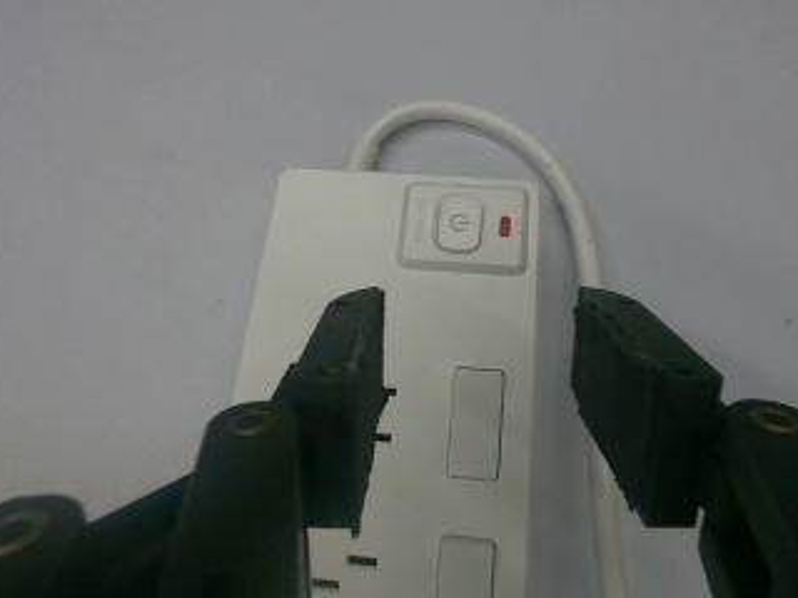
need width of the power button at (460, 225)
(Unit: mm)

About 13 millimeters.

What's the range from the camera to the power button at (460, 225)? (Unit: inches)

About 6.4 inches.

